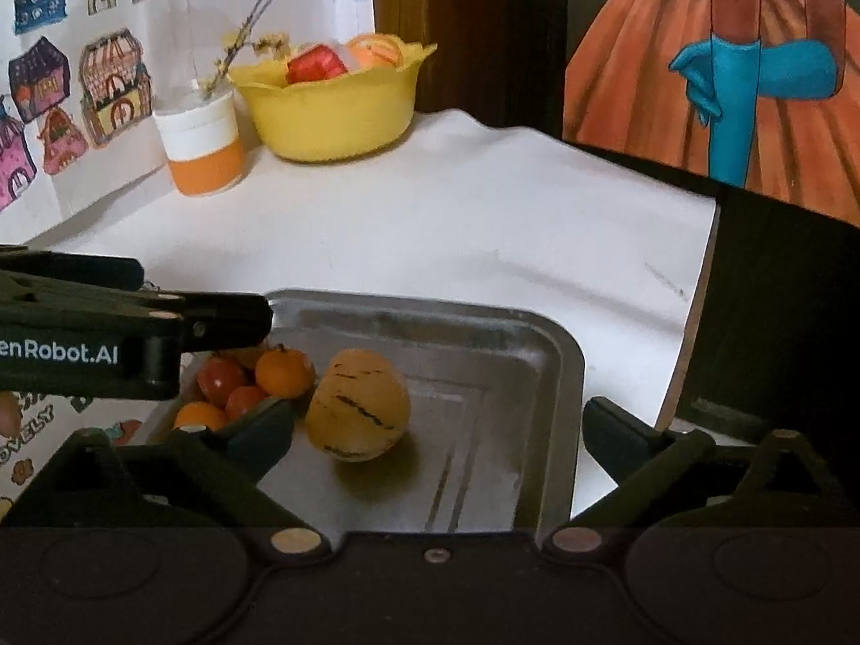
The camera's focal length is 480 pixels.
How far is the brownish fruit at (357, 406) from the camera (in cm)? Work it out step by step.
True span ≈ 3.8 cm
Edge pixels: (318, 386), (404, 430)
Span in pixels = sqrt((404 - 318)^2 + (430 - 386)^2) = 97 px
Depth = focal length * true span / span in pixels = 480 * 3.8 / 97 = 18.8 cm
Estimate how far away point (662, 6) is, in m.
0.522
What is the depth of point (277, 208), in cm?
39.9
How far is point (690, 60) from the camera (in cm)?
54.7
